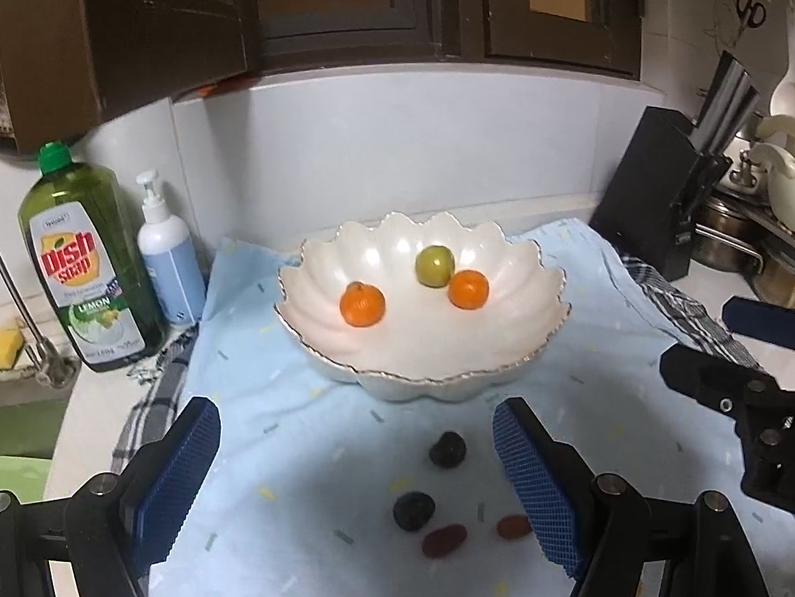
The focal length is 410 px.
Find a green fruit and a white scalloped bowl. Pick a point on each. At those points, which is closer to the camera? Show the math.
Green fruit: pixel (434, 266), depth ~ 45.6 cm
White scalloped bowl: pixel (507, 365), depth ~ 29.2 cm
Compare the depths: 29.2 < 45.6
Closer to the camera: white scalloped bowl
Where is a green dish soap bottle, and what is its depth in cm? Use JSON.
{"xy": [93, 266], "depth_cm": 33.7}
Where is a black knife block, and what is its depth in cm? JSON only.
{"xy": [659, 193], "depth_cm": 41.9}
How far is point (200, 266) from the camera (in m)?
0.49
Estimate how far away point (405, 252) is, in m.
0.50
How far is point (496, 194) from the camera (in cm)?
54.7
